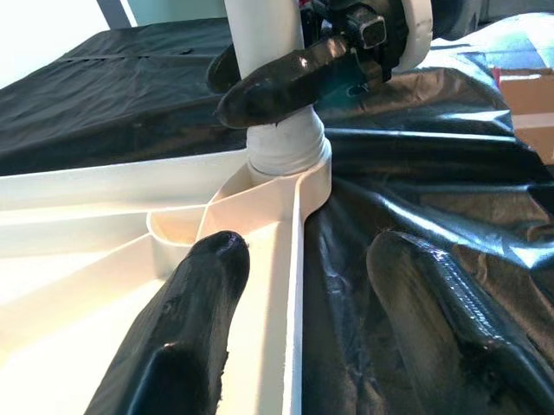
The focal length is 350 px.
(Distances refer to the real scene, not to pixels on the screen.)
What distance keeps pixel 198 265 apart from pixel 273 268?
0.338 feet

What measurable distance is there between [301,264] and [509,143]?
16.0cm

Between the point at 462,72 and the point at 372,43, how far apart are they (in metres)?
0.178

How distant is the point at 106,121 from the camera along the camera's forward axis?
310 mm

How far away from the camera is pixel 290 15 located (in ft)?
0.508

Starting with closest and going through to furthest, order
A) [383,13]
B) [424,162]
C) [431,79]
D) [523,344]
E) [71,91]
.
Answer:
[523,344] → [383,13] → [424,162] → [431,79] → [71,91]

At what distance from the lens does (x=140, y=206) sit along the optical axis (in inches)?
9.29

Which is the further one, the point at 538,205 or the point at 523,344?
the point at 538,205

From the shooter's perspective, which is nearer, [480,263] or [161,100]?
[480,263]

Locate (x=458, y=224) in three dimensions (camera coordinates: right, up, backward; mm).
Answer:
(94, -9, -186)

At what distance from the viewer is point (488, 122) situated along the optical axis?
240 millimetres

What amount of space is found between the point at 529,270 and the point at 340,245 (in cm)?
8.6

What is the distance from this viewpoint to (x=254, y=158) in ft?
0.653

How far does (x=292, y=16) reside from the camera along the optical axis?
15.6 cm

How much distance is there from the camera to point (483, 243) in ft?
0.570

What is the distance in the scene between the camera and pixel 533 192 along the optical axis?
7.64 inches

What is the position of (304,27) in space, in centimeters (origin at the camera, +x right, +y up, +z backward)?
(1.2, 9.2, -17.7)

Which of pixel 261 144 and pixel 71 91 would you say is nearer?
pixel 261 144

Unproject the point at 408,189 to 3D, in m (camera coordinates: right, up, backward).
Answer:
(0.076, 0.011, -0.212)

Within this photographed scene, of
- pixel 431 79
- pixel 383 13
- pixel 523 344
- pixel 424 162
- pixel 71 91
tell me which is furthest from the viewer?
pixel 71 91

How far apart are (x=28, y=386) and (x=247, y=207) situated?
0.411ft

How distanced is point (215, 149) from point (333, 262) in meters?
0.140

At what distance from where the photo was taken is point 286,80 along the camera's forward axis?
0.158m
